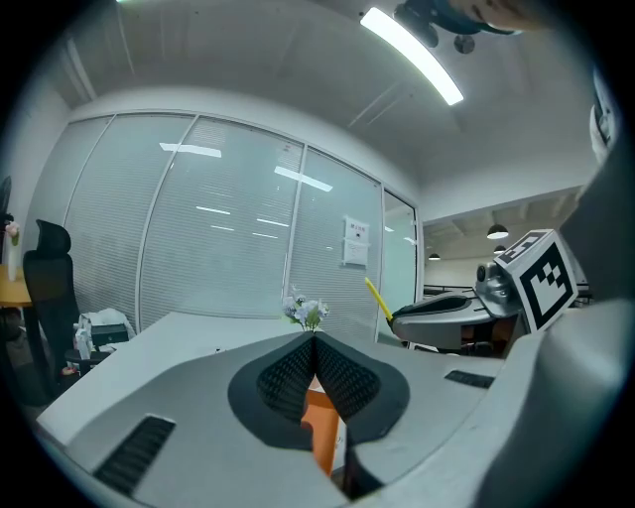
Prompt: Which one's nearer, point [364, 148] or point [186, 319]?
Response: point [186, 319]

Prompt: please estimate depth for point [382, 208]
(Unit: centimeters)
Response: 176 centimeters

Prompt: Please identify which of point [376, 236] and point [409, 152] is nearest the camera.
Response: point [376, 236]

